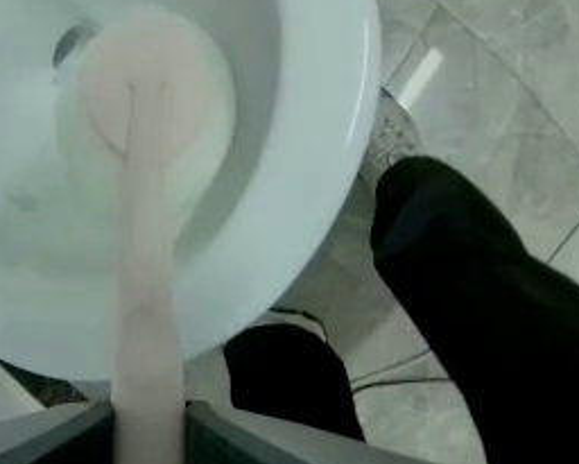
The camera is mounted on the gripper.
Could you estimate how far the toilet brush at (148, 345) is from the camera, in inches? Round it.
4 in
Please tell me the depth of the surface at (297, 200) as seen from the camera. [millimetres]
142 mm
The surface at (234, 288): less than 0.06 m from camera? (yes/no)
No
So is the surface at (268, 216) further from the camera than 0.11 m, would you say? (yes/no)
Yes
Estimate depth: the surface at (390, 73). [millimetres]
498 mm
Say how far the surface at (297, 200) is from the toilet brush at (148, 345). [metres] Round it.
0.08 m
